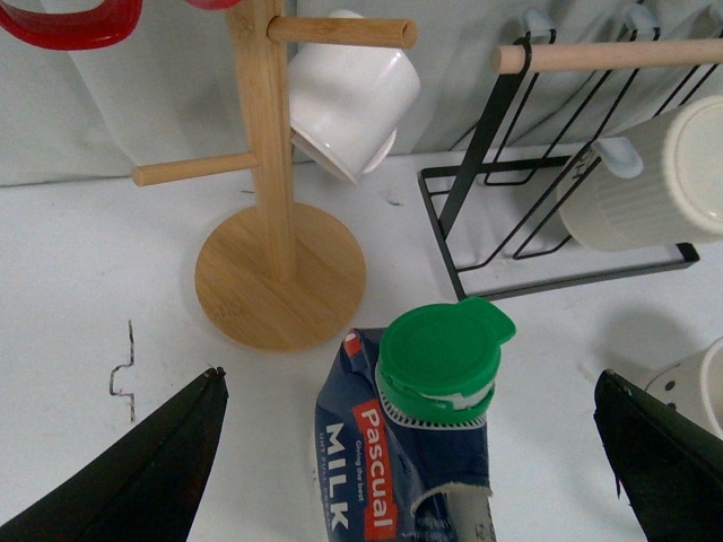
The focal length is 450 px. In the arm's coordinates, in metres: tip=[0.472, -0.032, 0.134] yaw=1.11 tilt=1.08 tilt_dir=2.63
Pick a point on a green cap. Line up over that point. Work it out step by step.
Green cap: pixel (441, 356)
Going straight down, the gripper lands at: (393, 386)
Gap right in the image ≈ 0.011 m
Gap up in the image ≈ 0.007 m
Image right, in the arm's axes = (cos(yaw), sin(yaw)) = (cos(1.11), sin(1.11)) = (0.445, 0.896)
Image up, in the arm's axes = (-sin(yaw), cos(yaw)) = (-0.896, 0.445)
Move = gap right × image right + gap up × image up = 0.011 × (0.445, 0.896) + 0.007 × (-0.896, 0.445) = (-0.001, 0.013) m
Target = tip + move = (0.472, -0.032) + (-0.001, 0.013) = (0.471, -0.019) m
Length of the move = √((-0.001)² + 0.013²) = 0.013 m
Lined up to begin with (within 0.02 m)? 0.013 < 0.02, so yes
